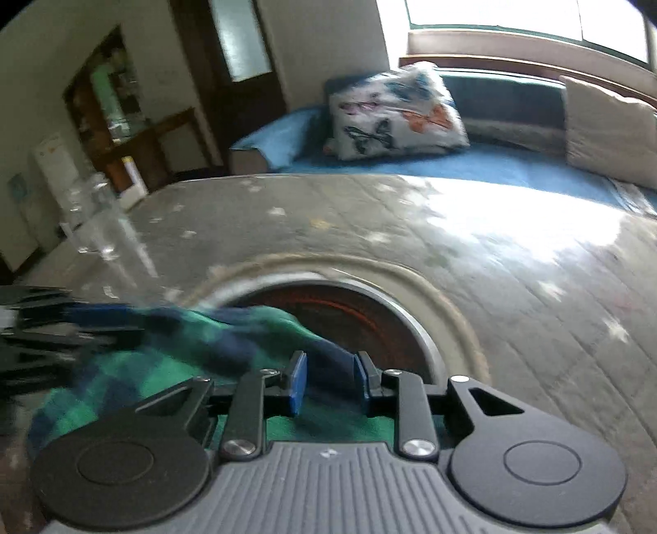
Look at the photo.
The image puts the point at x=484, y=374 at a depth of 17.4cm.
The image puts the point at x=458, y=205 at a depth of 31.9cm.
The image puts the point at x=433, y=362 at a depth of 19.4cm.
